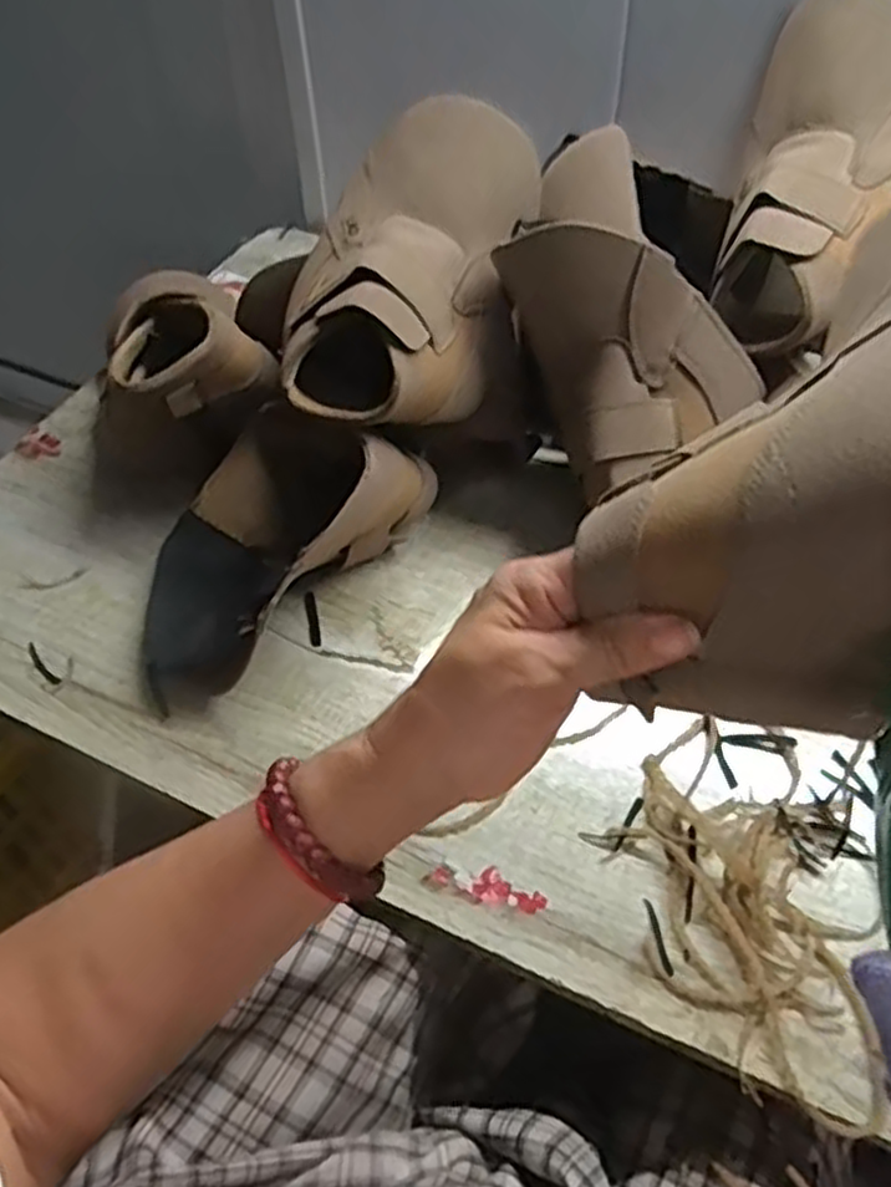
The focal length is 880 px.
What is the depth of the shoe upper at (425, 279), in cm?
57.2
